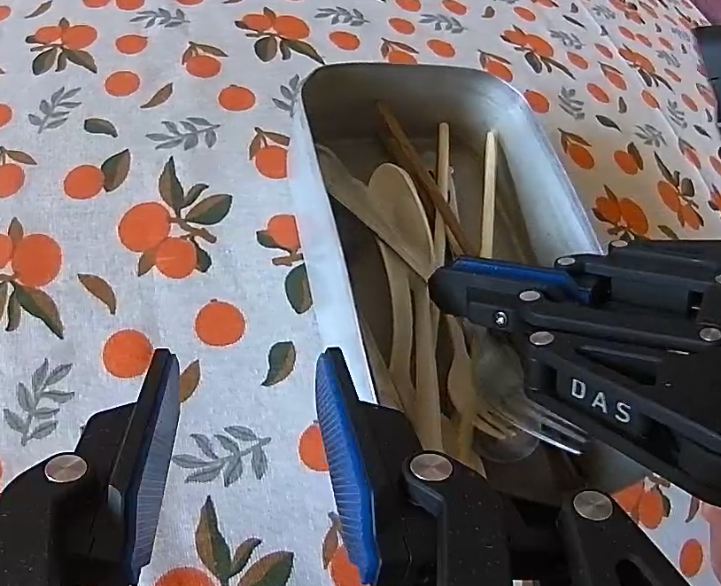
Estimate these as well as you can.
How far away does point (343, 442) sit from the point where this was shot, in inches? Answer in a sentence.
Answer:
Point (343, 442) sits 3.8 inches from the camera.
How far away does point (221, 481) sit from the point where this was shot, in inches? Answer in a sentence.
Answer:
Point (221, 481) sits 7.7 inches from the camera.
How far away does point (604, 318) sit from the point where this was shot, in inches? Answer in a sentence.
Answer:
Point (604, 318) sits 6.0 inches from the camera.
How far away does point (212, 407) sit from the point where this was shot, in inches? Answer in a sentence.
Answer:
Point (212, 407) sits 8.2 inches from the camera.
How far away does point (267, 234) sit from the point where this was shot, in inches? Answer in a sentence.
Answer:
Point (267, 234) sits 9.9 inches from the camera.
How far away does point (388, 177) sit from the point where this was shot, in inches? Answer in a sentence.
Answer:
Point (388, 177) sits 10.3 inches from the camera.
